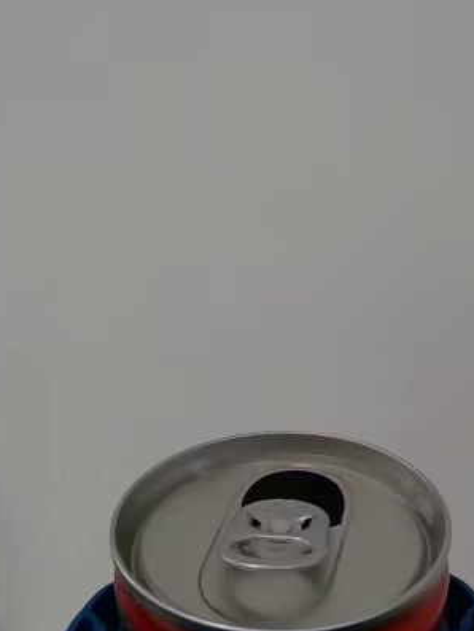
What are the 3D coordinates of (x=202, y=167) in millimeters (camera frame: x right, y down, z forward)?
(-16, -72, 314)

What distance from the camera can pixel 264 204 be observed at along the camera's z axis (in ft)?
0.957

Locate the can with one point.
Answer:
(279, 606)

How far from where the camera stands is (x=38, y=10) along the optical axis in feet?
1.233

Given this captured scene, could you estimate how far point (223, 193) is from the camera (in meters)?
0.308

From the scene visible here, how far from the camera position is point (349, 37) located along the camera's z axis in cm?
25.2

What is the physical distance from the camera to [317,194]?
272mm

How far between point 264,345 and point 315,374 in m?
0.032

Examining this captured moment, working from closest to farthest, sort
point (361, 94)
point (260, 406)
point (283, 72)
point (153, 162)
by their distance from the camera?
point (361, 94)
point (283, 72)
point (260, 406)
point (153, 162)

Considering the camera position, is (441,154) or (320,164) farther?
(320,164)

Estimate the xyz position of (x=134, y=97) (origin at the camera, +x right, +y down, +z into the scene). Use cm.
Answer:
(-5.2, -11.2, 33.7)

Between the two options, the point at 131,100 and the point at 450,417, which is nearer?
the point at 450,417

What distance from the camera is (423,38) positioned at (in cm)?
23.2

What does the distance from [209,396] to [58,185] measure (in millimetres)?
164

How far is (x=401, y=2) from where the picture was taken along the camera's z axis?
9.29 inches

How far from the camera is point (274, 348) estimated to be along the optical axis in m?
0.298

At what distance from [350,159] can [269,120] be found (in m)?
0.046

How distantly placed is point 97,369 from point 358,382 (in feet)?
0.620
